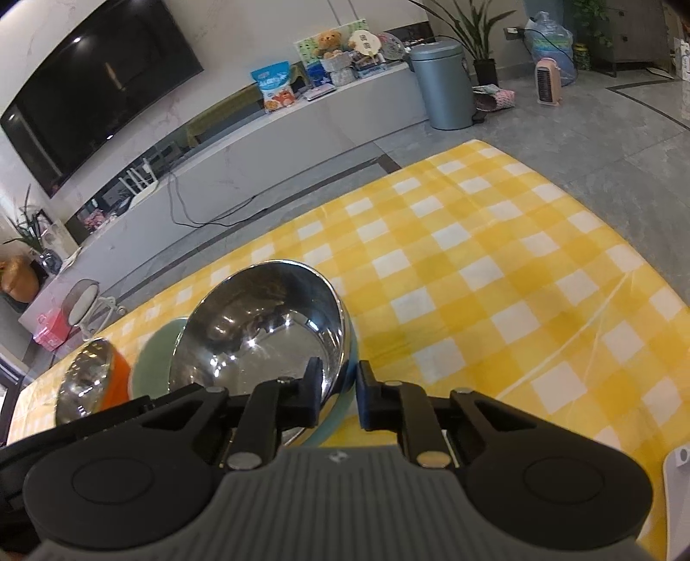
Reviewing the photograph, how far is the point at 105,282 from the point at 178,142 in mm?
941

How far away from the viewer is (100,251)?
1457 millimetres

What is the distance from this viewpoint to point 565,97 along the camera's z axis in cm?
118.7

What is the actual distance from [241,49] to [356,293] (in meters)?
1.586

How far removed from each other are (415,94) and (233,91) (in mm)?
911

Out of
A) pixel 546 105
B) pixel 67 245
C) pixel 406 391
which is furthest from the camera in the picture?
pixel 67 245

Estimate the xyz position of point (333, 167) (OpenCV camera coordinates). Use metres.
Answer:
(-0.035, -0.555, 1.402)

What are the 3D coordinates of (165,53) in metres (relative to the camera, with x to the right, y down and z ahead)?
(-0.825, -1.108, 1.043)

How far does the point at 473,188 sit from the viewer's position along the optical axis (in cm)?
32.3

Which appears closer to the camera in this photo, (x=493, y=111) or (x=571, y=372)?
(x=571, y=372)

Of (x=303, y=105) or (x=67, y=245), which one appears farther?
(x=67, y=245)

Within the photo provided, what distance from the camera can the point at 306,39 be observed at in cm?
124.1

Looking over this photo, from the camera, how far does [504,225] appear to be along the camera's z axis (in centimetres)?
27.2

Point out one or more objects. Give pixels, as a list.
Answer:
- dark television (95, 82)

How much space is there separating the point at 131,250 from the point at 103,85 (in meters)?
0.937

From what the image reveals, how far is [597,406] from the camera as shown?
14.6 centimetres

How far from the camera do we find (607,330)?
0.171m

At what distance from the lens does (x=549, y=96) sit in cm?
112.8
